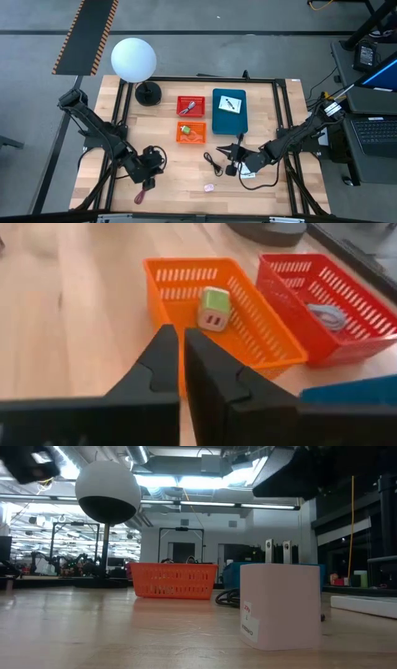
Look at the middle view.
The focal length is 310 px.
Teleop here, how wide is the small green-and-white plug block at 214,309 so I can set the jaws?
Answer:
0.035 metres
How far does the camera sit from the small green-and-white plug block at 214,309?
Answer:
0.323 metres
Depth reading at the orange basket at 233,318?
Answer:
0.345 metres
